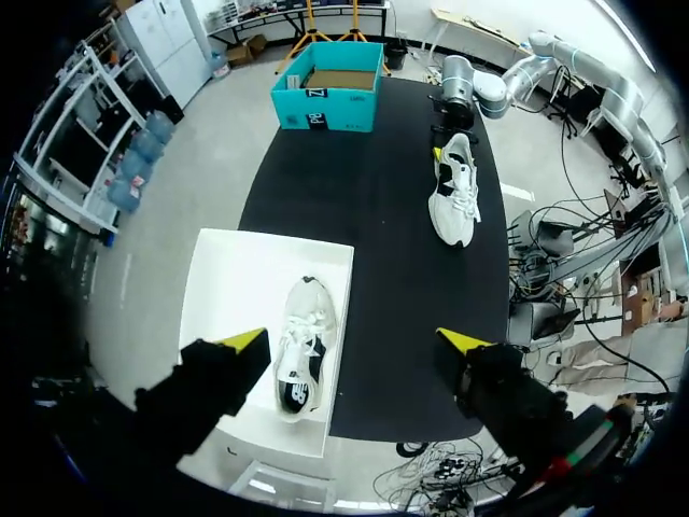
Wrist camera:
Input: please estimate depth for the spot at pixel (x=222, y=213)
Output: 1.423 metres
Input: Tell me the distance between the camera and the spot at pixel (x=440, y=283).
Output: 0.480 metres
Input: What's the distance to the spot at pixel (x=261, y=92) from the camera position?
Output: 1.860 metres
Input: Tell me the distance from the viewpoint to the spot at pixel (x=423, y=267).
Output: 0.492 metres
Input: How far does the camera sit from the spot at pixel (x=327, y=100)?
Output: 0.500 metres
Input: From this vantage point, how far off is the spot at pixel (x=490, y=88)?
Output: 0.449 metres
Input: I'd like the distance from the camera to the spot at pixel (x=422, y=176).
Output: 0.563 metres
